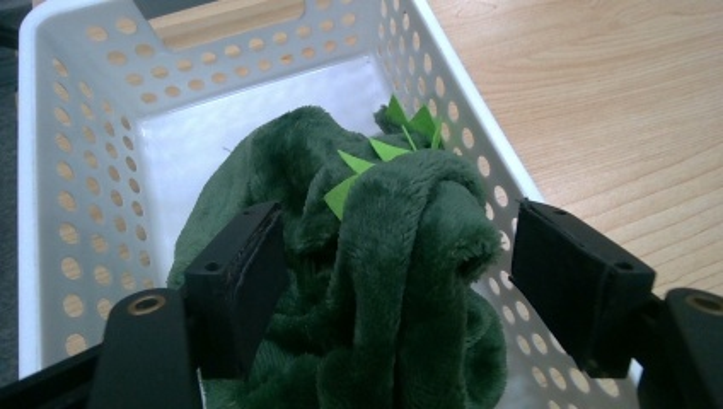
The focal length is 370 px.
Let me know how far beyond pixel (x=640, y=333) the green plush toy near (x=375, y=256) sits along the viewing direction.
(A) 13.7 cm (B) 2.9 cm (C) 29.8 cm (D) 6.3 cm
Answer:
B
Tell me the distance from the camera to pixel (x=142, y=24).
(A) 17.9 cm (B) 32.1 cm (C) 10.0 cm (D) 57.4 cm
Answer:
A
Which is further off, pixel (x=618, y=339) or pixel (x=459, y=305)?
(A) pixel (x=459, y=305) (B) pixel (x=618, y=339)
Answer:
A
depth from camera for pixel (x=343, y=120)
(A) 9.2 cm (B) 22.6 cm (C) 5.8 cm (D) 14.4 cm
Answer:
B
What distance is pixel (x=343, y=229) from the camera at?
(A) 10.8 cm (B) 1.5 cm (C) 5.6 cm (D) 2.9 cm
Answer:
A
Does pixel (x=686, y=251) sit beyond the 42 cm mark from the camera?
(A) Yes (B) No
Answer:
B
